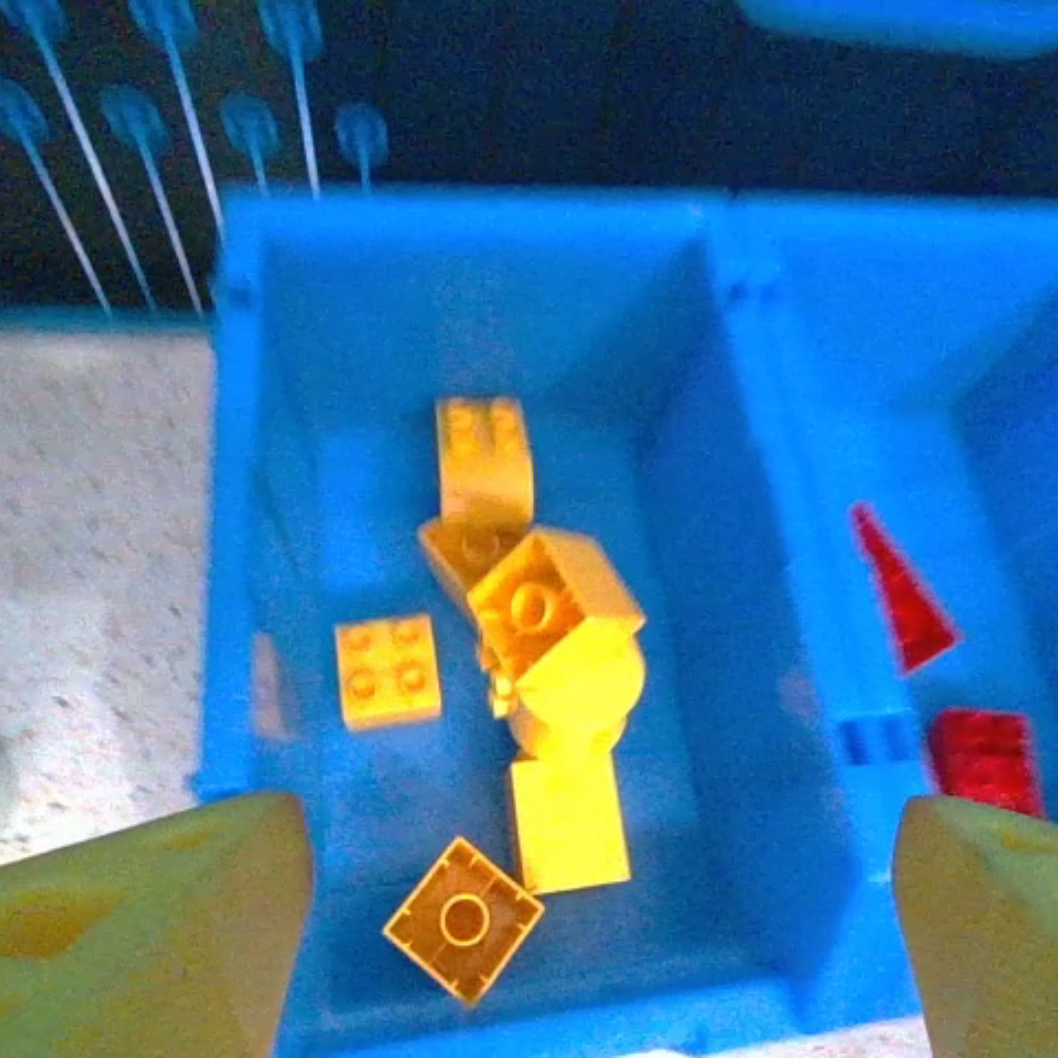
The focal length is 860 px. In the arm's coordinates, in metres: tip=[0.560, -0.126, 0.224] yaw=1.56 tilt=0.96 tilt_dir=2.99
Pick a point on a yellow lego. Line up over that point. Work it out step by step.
Yellow lego: pixel (466, 915)
Where the gripper would land: (483, 918)
Offset right in the image ≈ -0.005 m
Offset up in the image ≈ 0.001 m
Image right, in the arm's axes = (cos(yaw), sin(yaw)) = (cos(1.56), sin(1.56)) = (0.011, 1.000)
Image up, in the arm's axes = (-sin(yaw), cos(yaw)) = (-1.000, 0.011)
Move = offset right × image right + offset up × image up = -0.005 × (0.011, 1.000) + 0.001 × (-1.000, 0.011) = (-0.001, -0.005) m
New position = tip + move = (0.560, -0.126) + (-0.001, -0.005) = (0.559, -0.131) m
Length of the move = √((-0.001)² + (-0.005)²) = 0.005 m
Lined up before the move (within 0.02 m)? 0.005 < 0.02, so yes
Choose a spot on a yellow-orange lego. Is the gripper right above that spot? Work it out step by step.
Yellow-orange lego: pixel (486, 457)
Where the gripper would land: (483, 918)
Offset right in the image ≈ -0.009 m
Offset up in the image ≈ 0.148 m
Image right, in the arm's axes = (cos(yaw), sin(yaw)) = (cos(1.56), sin(1.56)) = (0.011, 1.000)
Image up, in the arm's axes = (-sin(yaw), cos(yaw)) = (-1.000, 0.011)
Move = offset right × image right + offset up × image up = -0.009 × (0.011, 1.000) + 0.148 × (-1.000, 0.011) = (-0.148, -0.007) m
New position = tip + move = (0.560, -0.126) + (-0.148, -0.007) = (0.412, -0.133) m
Length of the move = √((-0.148)² + (-0.007)²) = 0.148 m
Lined up (within 0.02 m)? 0.148 ≥ 0.02, so no
